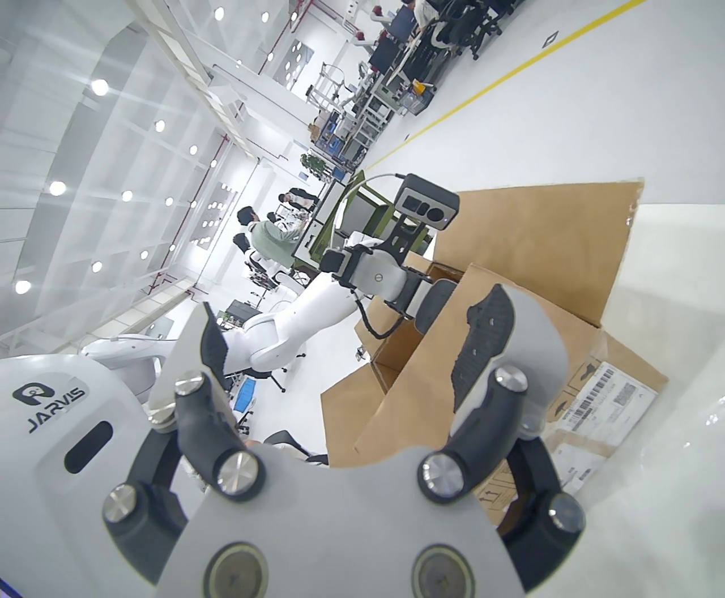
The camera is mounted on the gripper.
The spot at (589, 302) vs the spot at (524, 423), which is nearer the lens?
the spot at (524, 423)
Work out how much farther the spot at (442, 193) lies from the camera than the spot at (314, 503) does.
226 mm
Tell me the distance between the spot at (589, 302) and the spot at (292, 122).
6195 mm
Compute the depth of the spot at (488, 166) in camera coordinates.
1817 mm
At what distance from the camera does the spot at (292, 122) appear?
5295 mm
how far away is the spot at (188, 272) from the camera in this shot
6229 mm
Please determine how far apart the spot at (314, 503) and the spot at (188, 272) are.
7226 mm
